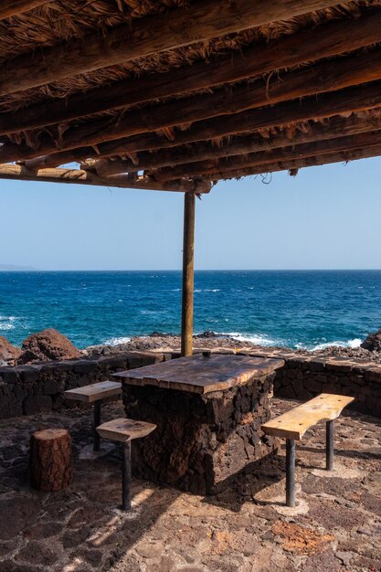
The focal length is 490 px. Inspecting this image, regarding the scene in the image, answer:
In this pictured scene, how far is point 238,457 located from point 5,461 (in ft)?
7.33

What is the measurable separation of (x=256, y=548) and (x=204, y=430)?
1096 millimetres

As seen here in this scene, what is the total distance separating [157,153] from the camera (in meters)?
5.36

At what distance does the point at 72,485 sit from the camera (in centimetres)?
426

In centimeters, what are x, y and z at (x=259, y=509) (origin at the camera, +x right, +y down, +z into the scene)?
(54, 174, 386)

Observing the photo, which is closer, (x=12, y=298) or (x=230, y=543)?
(x=230, y=543)

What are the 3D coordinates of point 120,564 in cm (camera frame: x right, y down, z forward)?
(-45, 176, 313)

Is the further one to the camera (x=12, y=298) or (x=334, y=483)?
(x=12, y=298)

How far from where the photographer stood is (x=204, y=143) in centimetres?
505

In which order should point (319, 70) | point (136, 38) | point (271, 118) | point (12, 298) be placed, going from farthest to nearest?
point (12, 298) → point (271, 118) → point (319, 70) → point (136, 38)

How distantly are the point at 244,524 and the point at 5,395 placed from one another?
3721 millimetres

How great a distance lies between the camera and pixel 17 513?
3.76 m

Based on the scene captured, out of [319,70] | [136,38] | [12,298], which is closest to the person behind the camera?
[136,38]

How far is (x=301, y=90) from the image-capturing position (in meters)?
3.24

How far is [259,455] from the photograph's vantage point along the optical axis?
475 cm

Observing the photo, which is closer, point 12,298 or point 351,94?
point 351,94

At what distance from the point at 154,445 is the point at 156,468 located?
0.20 metres

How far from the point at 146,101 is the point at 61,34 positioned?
1038 millimetres

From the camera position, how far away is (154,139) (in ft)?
14.9

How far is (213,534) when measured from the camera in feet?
11.5

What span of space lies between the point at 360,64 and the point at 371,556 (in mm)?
3118

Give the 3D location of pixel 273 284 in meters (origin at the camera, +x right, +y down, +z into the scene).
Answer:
(12.26, -0.20, 72.88)

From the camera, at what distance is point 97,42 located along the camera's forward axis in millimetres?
2729
